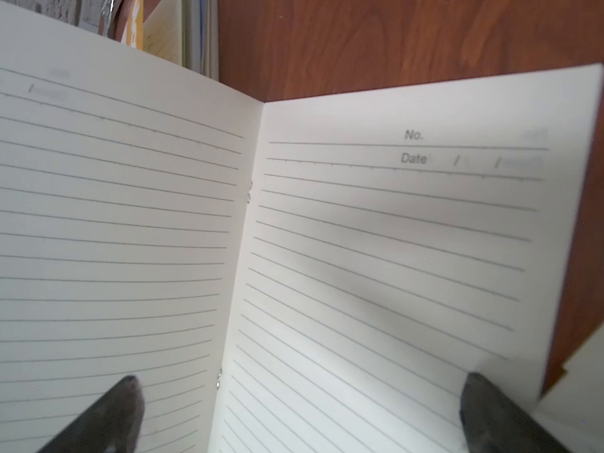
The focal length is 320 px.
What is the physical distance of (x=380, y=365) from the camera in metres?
0.118

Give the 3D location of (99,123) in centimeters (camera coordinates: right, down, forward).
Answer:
(-8.5, -4.1, 13.3)

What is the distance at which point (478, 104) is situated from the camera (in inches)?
3.88

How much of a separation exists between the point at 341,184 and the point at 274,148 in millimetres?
50

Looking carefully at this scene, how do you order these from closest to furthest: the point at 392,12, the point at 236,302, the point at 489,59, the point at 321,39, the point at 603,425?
the point at 603,425, the point at 489,59, the point at 392,12, the point at 321,39, the point at 236,302

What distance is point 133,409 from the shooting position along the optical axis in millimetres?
93

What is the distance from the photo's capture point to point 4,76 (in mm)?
116

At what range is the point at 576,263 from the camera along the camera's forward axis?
8.0 centimetres

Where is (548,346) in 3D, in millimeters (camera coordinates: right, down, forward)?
(64, 29, 84)

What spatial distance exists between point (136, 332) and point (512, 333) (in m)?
0.156

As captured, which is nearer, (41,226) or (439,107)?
(439,107)

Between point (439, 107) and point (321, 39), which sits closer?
point (439, 107)

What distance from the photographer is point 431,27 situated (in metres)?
0.111

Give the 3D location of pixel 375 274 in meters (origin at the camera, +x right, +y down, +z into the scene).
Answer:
(0.027, 0.016, 0.121)

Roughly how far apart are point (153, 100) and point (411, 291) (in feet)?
0.429

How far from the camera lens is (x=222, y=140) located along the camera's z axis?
0.538 ft

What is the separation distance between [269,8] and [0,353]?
0.196 m

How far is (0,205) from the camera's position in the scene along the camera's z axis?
124 millimetres

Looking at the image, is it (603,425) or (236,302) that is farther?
(236,302)

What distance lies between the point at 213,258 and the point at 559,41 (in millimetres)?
162

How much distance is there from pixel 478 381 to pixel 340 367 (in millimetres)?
54

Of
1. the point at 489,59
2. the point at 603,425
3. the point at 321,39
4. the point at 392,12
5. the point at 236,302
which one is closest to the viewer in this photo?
the point at 603,425

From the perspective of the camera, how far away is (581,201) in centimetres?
8.0
